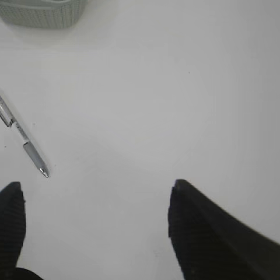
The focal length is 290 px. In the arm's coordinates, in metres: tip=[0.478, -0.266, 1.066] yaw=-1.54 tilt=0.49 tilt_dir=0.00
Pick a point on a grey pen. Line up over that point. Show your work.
Grey pen: at (19, 134)
Spot straight below the gripper: (88, 159)
Offset right in the picture ≈ -0.097 m
Offset up in the picture ≈ 0.035 m
Picture right, in the arm's axes = (cos(yaw), sin(yaw)) = (cos(-1.54), sin(-1.54)) = (0.031, -1.000)
Picture up, in the arm's axes = (-sin(yaw), cos(yaw)) = (1.000, 0.031)
Move = offset right × picture right + offset up × picture up = -0.097 × (0.031, -1.000) + 0.035 × (1.000, 0.031) = (0.032, 0.098) m
Target = tip + move = (0.478, -0.266) + (0.032, 0.098) = (0.510, -0.168) m
Length of the move = √(0.032² + 0.098²) = 0.103 m
Already lined up (within 0.02 m)? 0.103 ≥ 0.02, so no
